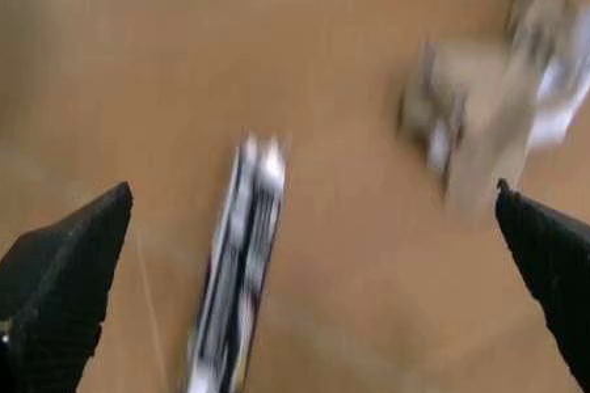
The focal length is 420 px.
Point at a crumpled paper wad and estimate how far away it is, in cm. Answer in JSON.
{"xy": [494, 97], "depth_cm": 30.6}
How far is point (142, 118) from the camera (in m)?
0.338
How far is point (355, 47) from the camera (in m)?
0.371
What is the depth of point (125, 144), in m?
0.328
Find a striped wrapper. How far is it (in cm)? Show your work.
Location: (232, 321)
Edge pixels: (200, 302), (258, 316)
Span in pixels = √((258 − 200)² + (316 − 302)²) = 60 px
Actual span ≈ 3.7 cm
Distance from the camera = focal length × actual span ÷ span in pixels = 420 × 3.7 ÷ 60 = 25.9 cm
